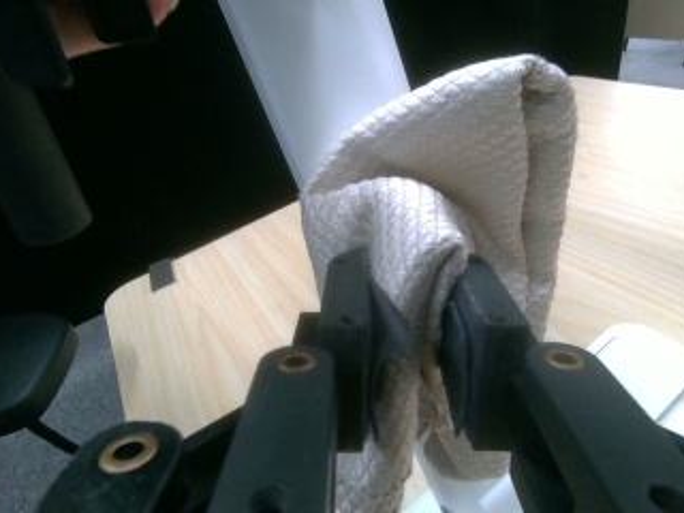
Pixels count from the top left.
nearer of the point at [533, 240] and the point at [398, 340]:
The point at [398, 340]
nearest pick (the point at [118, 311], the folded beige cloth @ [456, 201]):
The folded beige cloth @ [456, 201]
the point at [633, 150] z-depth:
40.0 centimeters
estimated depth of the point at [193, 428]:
27.4 centimeters
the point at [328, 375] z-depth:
6.6 centimeters
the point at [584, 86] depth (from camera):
54.0 centimeters
